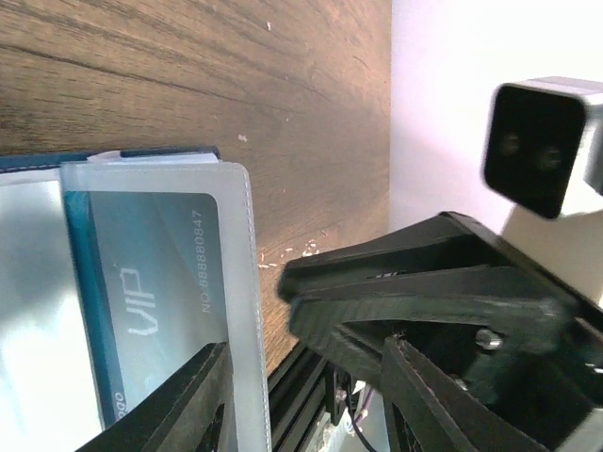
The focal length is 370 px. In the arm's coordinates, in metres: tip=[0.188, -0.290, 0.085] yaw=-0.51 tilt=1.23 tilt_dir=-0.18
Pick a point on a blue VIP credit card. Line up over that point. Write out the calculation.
Blue VIP credit card: at (147, 251)
Going straight down, the gripper lands at: (266, 356)
Gap right in the picture: about -0.009 m
Gap up in the picture: about 0.028 m
Picture right, in the arm's axes = (cos(yaw), sin(yaw)) = (cos(-0.51), sin(-0.51)) = (0.873, -0.488)
Picture up, in the arm's axes = (-sin(yaw), cos(yaw)) = (0.488, 0.873)
Move = gap right * picture right + gap up * picture up = -0.009 * (0.873, -0.488) + 0.028 * (0.488, 0.873) = (0.006, 0.029) m
New position = tip + move = (0.188, -0.290) + (0.006, 0.029) = (0.194, -0.261) m
Distance to move = sqrt(0.006^2 + 0.029^2) = 0.030 m
Lined up already (within 0.02 m)? 0.030 >= 0.02, so no
